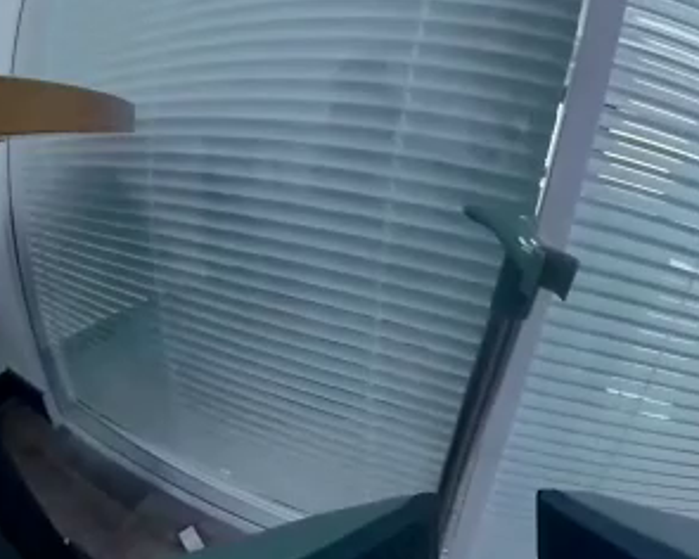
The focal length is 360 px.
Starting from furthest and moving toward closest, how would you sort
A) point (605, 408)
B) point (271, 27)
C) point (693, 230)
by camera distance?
point (271, 27) > point (605, 408) > point (693, 230)

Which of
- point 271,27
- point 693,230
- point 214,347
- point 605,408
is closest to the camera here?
point 693,230

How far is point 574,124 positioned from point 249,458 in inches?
26.01

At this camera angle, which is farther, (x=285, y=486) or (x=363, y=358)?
(x=285, y=486)

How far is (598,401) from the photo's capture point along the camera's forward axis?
30.4cm

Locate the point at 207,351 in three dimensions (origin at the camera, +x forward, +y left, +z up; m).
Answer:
(0.545, 0.212, -0.101)

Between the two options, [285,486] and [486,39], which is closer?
[486,39]

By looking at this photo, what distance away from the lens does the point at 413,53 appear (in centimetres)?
31.0

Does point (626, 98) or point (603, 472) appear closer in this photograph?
point (626, 98)

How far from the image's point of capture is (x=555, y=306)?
0.992 feet

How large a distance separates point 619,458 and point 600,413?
0.253ft

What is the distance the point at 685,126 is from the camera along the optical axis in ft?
0.683

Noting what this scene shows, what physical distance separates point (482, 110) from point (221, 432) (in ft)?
1.992

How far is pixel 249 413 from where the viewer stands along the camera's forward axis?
55.2 cm

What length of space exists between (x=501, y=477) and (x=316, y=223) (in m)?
0.380

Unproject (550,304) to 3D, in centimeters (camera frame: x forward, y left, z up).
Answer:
(30.4, -19.0, -2.2)

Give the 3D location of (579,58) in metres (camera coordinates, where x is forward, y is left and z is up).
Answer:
(0.241, -0.178, 0.201)

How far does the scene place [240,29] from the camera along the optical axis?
38.0cm

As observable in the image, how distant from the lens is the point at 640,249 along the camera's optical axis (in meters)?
0.251

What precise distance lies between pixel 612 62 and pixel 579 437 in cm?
39.6

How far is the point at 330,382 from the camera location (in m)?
0.463

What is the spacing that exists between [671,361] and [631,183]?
19.4cm

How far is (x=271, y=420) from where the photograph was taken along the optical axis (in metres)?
0.536
